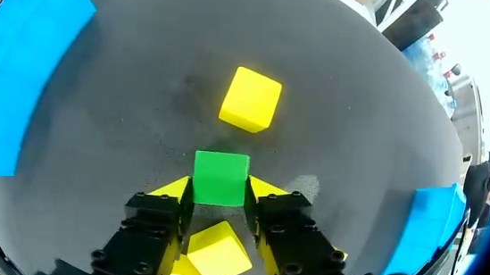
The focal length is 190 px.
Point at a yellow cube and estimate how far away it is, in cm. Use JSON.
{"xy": [250, 100], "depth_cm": 10.7}
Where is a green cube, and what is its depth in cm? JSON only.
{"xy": [221, 177], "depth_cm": 9.9}
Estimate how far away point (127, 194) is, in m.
0.115
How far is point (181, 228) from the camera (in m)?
0.082
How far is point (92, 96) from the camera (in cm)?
12.9
